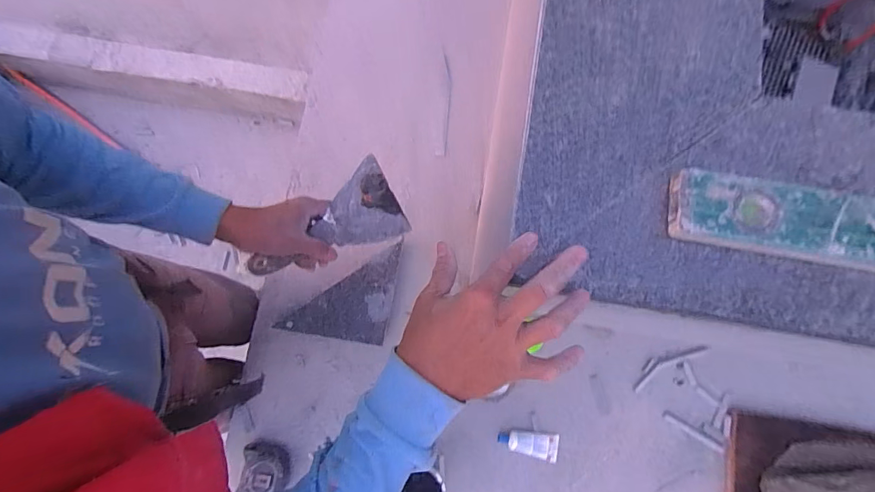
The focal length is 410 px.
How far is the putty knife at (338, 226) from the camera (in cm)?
50.9
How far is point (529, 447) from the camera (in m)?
0.718
